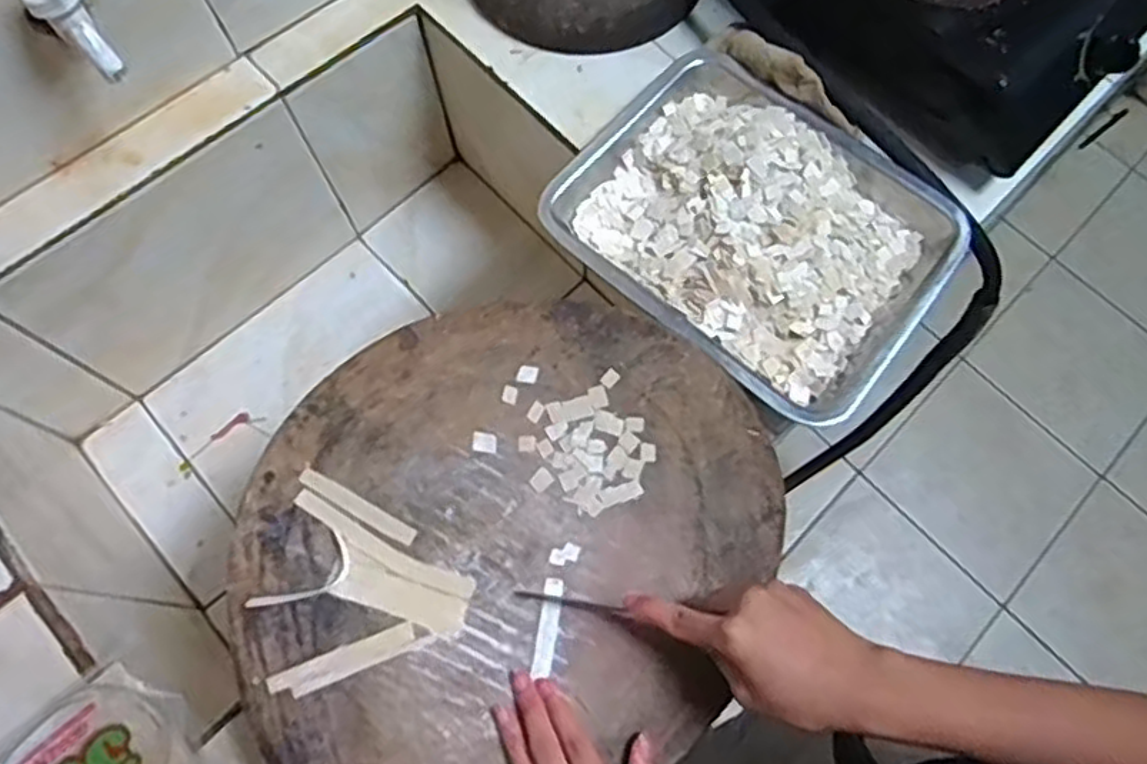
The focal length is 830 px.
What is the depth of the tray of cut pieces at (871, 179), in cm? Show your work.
Endpoints: (605, 127), (905, 345)
Actual span ≈ 30.9 cm
Span in the image = √((905 − 605)² + (345 − 127)²) = 371 px
Depth = focal length × actual span / span in the image = 830 × 30.9 / 371 = 69.1 cm
